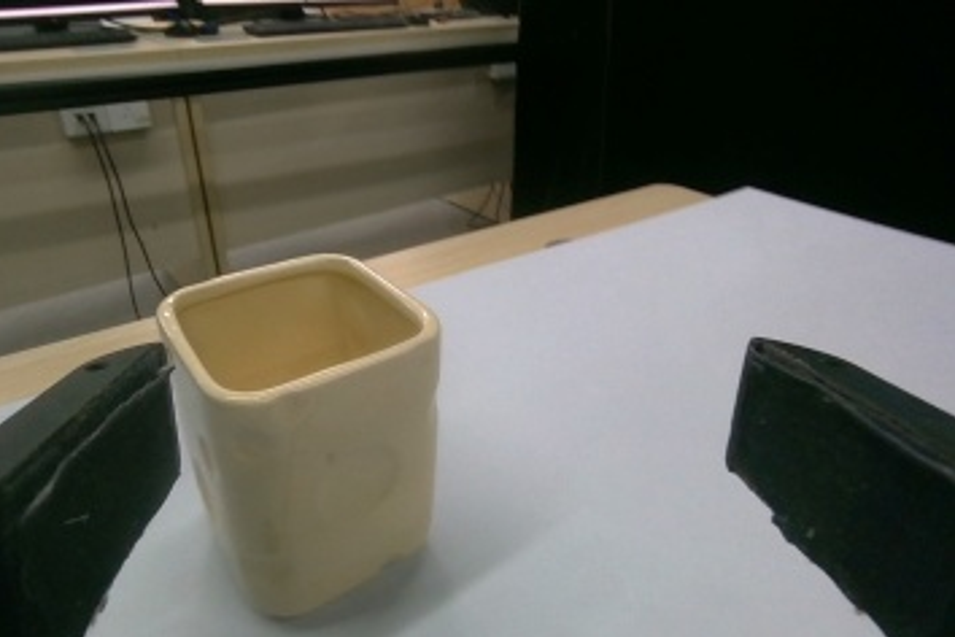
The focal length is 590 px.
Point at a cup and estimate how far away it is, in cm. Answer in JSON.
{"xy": [303, 344], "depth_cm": 25.5}
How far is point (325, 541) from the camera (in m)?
0.202
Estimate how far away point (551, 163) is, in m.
1.470
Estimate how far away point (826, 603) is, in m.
0.225
